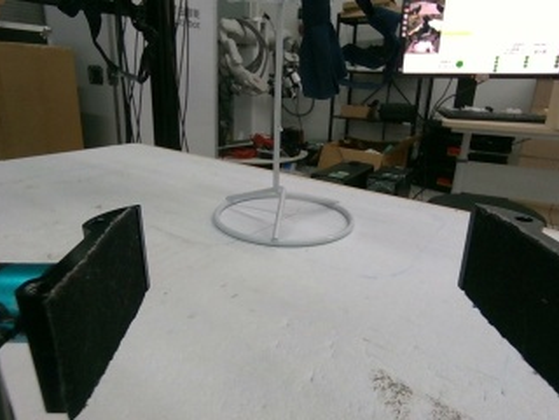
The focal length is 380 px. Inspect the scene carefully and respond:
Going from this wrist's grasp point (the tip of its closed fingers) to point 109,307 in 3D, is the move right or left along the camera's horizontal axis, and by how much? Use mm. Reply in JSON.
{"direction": "left", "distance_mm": 39}

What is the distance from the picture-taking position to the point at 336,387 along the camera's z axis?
17.7 centimetres

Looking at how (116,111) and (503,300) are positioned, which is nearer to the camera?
(503,300)

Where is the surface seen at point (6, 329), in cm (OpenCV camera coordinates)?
(-4.6, 2.0, 6.1)

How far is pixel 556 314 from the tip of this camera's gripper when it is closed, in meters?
0.064

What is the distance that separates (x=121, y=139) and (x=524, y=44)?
6.780 feet

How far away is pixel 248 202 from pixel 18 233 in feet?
0.728

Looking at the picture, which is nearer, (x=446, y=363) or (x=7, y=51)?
(x=446, y=363)

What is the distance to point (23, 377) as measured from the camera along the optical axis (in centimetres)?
17.2

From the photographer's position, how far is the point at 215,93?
274.0 centimetres

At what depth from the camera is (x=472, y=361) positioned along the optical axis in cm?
19.7

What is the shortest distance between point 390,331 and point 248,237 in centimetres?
14.9

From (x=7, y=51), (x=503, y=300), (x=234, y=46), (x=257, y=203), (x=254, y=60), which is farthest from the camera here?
(x=254, y=60)

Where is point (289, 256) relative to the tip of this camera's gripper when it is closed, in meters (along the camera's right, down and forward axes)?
(0.003, 0.030, 0.189)

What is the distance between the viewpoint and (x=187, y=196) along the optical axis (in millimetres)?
436

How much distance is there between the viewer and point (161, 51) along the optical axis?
1.427 m

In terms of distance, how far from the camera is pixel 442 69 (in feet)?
5.225

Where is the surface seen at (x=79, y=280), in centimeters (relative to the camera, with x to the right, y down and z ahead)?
(-3.5, 1.2, 6.4)

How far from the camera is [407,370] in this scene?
18.9 cm

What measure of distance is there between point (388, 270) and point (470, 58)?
157.6cm

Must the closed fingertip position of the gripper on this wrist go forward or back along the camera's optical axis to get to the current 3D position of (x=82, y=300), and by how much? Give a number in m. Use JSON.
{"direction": "back", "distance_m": 0.048}

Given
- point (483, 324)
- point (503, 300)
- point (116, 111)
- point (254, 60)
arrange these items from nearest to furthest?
point (503, 300)
point (483, 324)
point (116, 111)
point (254, 60)

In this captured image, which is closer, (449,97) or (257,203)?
(257,203)

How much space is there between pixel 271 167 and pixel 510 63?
1.718 metres

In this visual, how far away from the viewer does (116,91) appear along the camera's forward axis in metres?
2.171

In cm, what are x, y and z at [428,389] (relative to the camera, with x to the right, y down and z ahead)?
(6.9, 8.3, 17.8)

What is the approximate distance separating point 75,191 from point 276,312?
328 millimetres
